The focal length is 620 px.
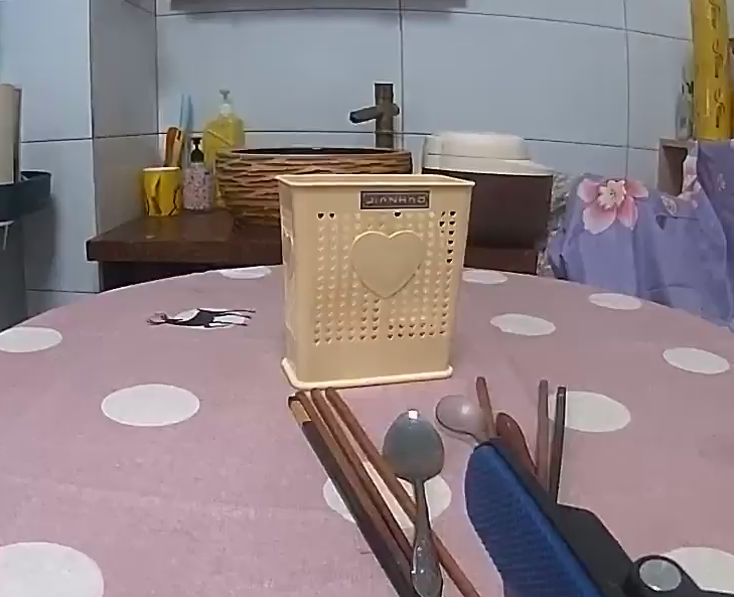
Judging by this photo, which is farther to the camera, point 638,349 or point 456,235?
point 638,349

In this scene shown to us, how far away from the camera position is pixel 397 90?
1404 millimetres

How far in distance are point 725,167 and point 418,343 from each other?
1.05m

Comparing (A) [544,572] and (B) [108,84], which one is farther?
(B) [108,84]

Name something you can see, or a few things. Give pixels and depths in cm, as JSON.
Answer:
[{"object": "grey metal spoon", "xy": [417, 473], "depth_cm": 34.7}]

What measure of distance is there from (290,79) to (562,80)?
0.67 metres

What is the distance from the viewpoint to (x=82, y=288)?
1095 millimetres

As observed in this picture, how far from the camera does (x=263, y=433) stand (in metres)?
0.39

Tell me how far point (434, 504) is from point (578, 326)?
0.37 metres

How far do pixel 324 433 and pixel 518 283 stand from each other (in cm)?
47.6

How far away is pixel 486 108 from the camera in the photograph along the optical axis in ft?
4.67

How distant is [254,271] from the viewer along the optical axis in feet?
2.64

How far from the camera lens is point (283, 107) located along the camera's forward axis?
1402mm

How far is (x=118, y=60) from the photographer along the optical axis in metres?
1.11

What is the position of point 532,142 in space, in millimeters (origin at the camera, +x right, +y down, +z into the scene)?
(417, -369, 1448)

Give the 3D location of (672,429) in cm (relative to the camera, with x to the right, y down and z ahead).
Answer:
(22.9, 9.5, 40.9)

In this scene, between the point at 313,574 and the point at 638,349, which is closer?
the point at 313,574

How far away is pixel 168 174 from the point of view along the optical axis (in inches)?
49.69
